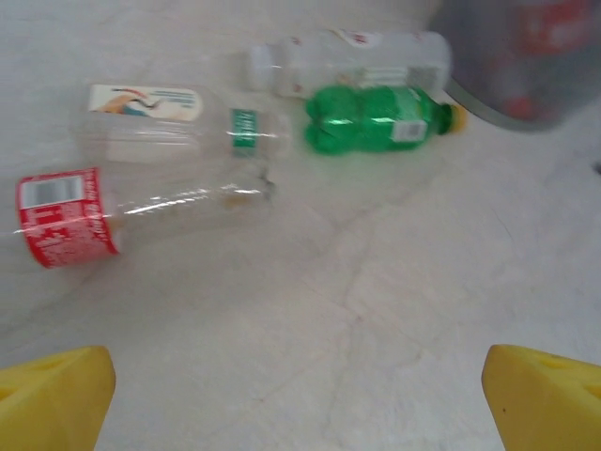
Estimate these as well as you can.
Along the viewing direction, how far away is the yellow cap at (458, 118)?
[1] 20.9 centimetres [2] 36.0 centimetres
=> 2
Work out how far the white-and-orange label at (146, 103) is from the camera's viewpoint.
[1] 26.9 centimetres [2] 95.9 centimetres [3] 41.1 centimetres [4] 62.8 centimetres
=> 1
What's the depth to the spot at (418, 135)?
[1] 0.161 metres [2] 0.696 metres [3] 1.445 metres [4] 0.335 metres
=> 4
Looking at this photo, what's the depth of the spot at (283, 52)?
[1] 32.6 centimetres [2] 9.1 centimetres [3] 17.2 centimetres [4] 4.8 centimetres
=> 1
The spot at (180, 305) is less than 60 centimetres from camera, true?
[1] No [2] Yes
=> 2
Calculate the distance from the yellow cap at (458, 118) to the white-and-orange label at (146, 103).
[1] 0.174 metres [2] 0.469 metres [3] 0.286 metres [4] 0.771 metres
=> 3
